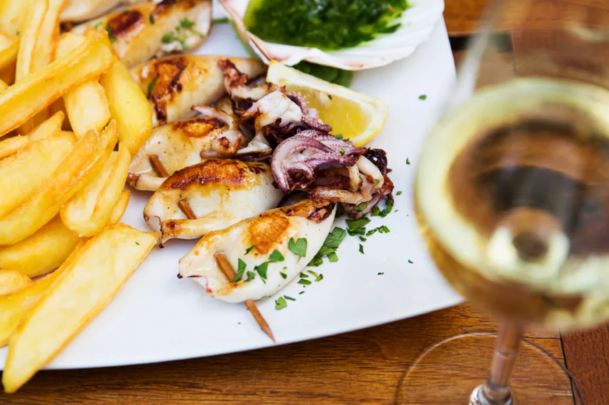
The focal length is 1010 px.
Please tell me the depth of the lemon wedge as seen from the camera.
49.3 centimeters

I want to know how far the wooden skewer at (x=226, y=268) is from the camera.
43.1 centimeters

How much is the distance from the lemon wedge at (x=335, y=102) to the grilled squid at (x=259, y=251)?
10.0 centimeters

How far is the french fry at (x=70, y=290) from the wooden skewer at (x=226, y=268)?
6.6 centimeters

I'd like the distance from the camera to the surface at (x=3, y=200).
43.5 centimeters

